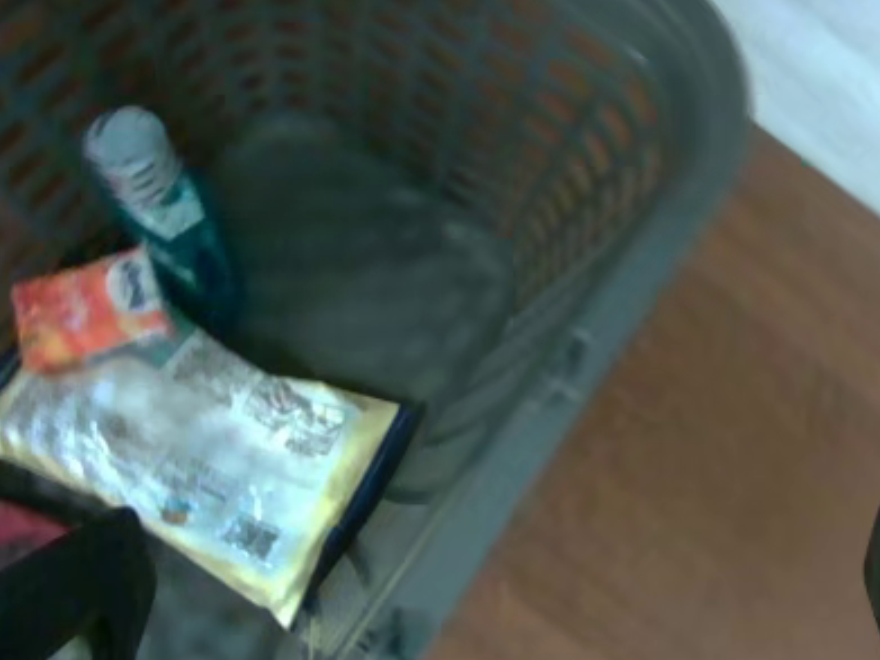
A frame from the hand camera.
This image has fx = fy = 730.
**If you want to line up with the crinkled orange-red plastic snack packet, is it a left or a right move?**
Left.

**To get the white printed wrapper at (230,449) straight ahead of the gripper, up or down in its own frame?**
Down.

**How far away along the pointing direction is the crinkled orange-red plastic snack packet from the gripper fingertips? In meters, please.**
0.270 meters.

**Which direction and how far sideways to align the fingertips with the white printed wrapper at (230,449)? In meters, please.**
Left 0.160 meters.

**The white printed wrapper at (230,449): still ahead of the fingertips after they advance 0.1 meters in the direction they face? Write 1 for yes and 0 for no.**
1

